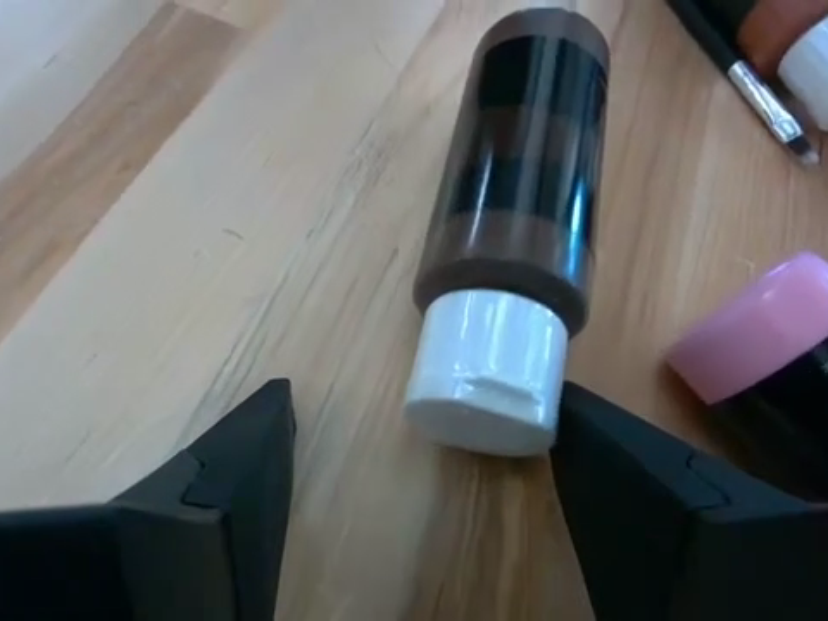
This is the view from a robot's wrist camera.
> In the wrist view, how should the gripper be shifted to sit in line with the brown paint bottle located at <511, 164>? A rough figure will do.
15 mm right, then 46 mm up
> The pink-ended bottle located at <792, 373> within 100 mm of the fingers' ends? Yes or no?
Yes
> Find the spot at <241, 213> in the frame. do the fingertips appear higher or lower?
Lower
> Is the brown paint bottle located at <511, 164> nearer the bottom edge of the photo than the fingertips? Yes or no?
No
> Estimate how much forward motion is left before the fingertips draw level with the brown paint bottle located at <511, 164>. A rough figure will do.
10 mm
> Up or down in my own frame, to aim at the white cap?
Up
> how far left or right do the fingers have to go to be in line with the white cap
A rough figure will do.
8 mm right
